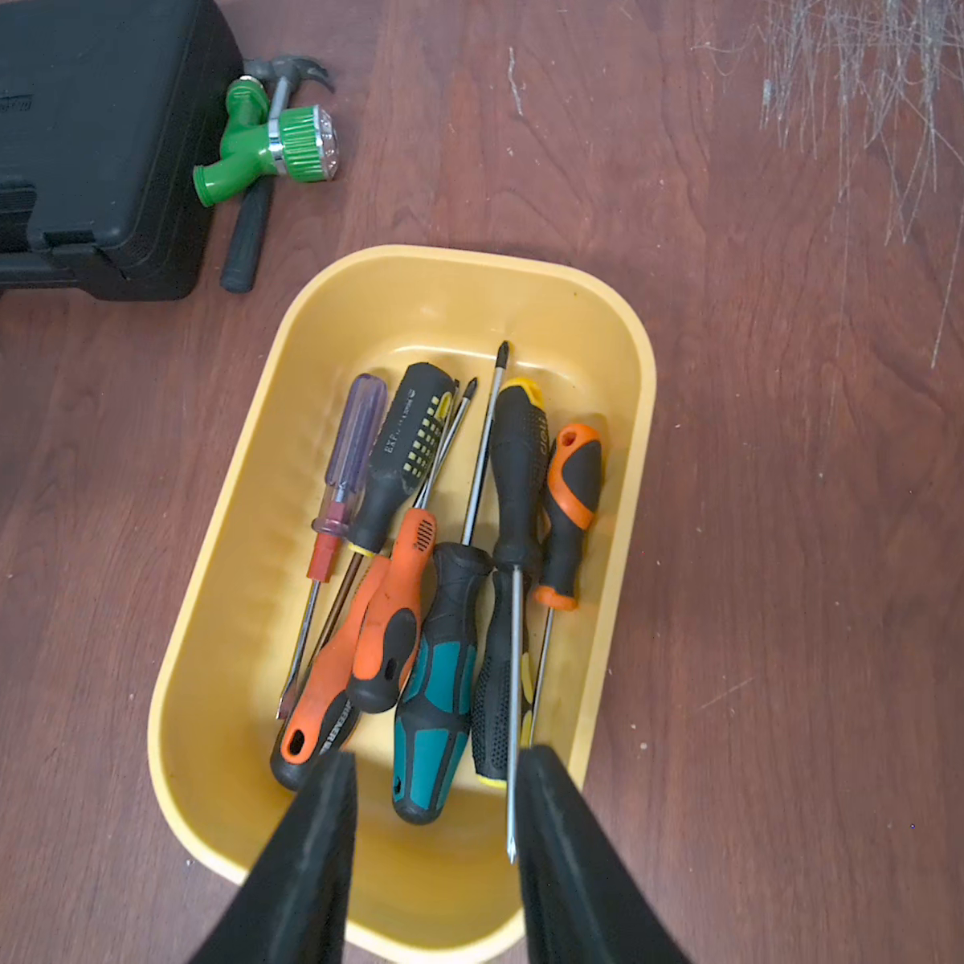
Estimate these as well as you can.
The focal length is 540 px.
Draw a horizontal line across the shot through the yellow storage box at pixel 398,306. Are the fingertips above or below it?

below

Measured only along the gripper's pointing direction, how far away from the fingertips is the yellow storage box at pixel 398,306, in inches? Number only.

8.6

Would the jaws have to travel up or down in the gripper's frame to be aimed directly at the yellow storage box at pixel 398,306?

up

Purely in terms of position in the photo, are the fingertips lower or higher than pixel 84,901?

higher

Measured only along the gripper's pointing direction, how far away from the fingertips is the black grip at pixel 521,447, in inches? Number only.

6.4

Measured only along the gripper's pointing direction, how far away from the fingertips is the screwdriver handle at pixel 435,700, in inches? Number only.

3.9

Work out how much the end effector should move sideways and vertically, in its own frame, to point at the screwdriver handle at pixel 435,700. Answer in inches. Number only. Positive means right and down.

(-0.1, 3.6)

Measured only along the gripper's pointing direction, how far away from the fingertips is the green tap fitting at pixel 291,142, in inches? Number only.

12.1

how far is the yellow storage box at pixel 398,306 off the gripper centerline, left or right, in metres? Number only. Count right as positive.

-0.024

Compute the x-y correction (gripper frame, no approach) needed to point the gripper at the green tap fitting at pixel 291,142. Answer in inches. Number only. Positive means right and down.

(-3.6, -4.3)

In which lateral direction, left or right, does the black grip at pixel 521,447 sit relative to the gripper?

right

